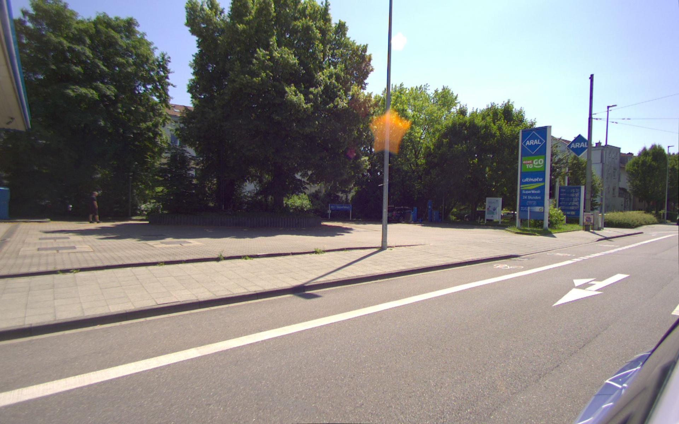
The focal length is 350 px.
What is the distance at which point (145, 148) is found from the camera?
87.2 ft

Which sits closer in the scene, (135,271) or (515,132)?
(135,271)

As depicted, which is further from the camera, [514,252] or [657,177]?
[657,177]

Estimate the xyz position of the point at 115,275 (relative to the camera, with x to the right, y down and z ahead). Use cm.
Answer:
(-408, 121, 652)

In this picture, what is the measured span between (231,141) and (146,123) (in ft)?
22.4

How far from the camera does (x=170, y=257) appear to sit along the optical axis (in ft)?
30.3

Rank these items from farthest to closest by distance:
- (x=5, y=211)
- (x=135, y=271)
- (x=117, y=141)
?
(x=117, y=141) → (x=5, y=211) → (x=135, y=271)

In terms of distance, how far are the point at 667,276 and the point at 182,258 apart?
11955 millimetres

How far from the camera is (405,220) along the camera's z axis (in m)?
31.4

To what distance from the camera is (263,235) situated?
52.3 feet

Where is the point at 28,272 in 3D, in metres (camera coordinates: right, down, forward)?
(-5.39, 1.10, 6.17)

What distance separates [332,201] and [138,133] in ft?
74.1

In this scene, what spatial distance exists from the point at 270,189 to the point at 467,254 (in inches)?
580

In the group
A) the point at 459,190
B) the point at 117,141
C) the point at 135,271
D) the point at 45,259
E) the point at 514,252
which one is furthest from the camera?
the point at 459,190

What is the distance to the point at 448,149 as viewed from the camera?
3068cm

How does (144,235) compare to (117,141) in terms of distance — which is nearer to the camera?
(144,235)

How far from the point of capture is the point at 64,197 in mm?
25664

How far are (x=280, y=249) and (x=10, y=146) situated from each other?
22482mm

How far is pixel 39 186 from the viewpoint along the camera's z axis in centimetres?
2461

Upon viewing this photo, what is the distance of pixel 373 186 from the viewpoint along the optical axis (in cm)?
3710

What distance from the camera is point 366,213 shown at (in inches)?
1550

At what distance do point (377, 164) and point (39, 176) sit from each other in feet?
105

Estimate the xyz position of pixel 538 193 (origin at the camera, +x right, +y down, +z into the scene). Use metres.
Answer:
(13.90, -0.95, 23.94)
